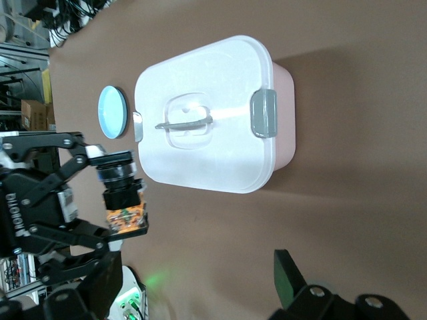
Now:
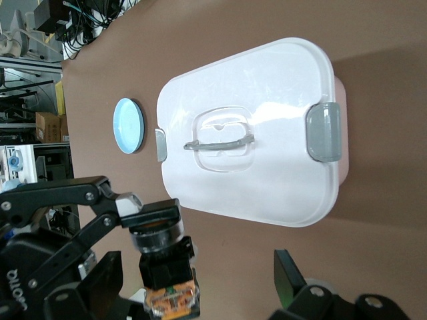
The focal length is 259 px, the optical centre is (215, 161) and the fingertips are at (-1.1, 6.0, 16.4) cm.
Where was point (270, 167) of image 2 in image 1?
[224, 143]
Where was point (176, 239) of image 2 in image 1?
[129, 174]
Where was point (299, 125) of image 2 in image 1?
[246, 108]
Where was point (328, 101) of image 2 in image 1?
[266, 88]
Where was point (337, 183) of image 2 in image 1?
[274, 155]
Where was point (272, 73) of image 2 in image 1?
[226, 65]
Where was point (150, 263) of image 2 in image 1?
[110, 190]
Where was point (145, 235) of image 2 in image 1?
[106, 169]
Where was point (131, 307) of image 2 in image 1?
[98, 229]
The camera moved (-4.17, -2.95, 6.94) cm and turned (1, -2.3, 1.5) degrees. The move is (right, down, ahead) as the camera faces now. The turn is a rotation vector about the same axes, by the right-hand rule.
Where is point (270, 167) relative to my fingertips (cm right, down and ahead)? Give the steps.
Match in image 1: (224, 143)
Lens distortion: small
Without the rotation = (224, 143) rotated by (-1, 2.3, -1.5) degrees = (234, 147)
Shift in x = 234 - 270 = -36 px
Pixels from centre = 234 - 215 = 19 px
Depth = (focal length * move right - pixels from centre * move ahead) / shift = (259 * (-4.17) - 19 * 6.94) / (-36) = (-1080.03 - 131.86) / (-36) = -1211.89 / (-36) = 33.7 cm
Right of the camera = (x - centre x) * depth / focal length = (270 - 215) * 33.7 / 259 = 7.2 cm
Down from the camera = (y - centre y) * depth / focal length = (167 - 161) * 33.7 / 259 = 0.8 cm
From the fingertips = (right, down, depth) - fingertips = (7.2, 0.8, 33.7) - (-1.1, 6.0, 16.4) = (8.3, -5.2, 17.3) cm
Between the fingers? no
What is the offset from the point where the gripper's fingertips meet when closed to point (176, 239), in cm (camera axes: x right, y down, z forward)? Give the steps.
Match in image 1: (129, 174)
Lens distortion: small
Without the rotation = (129, 174) rotated by (-1, 2.3, -1.5) degrees = (141, 180)
Shift in y = 180 - 239 = -59 px
Pixels from centre = 180 - 161 = 19 px
Depth = (focal length * move down - pixels from centre * move ahead) / shift = (259 * (-2.95) - 19 * 6.94) / (-59) = (-764.05 - 131.86) / (-59) = -895.91 / (-59) = 15.2 cm
Right of the camera = (x - centre x) * depth / focal length = (176 - 215) * 15.2 / 259 = -2.3 cm
Down from the camera = (y - centre y) * depth / focal length = (239 - 161) * 15.2 / 259 = 4.6 cm
From the fingertips = (right, down, depth) - fingertips = (-2.3, 4.6, 15.2) - (-1.1, 6.0, 16.4) = (-1.2, -1.4, -1.2) cm
Between the fingers? maybe
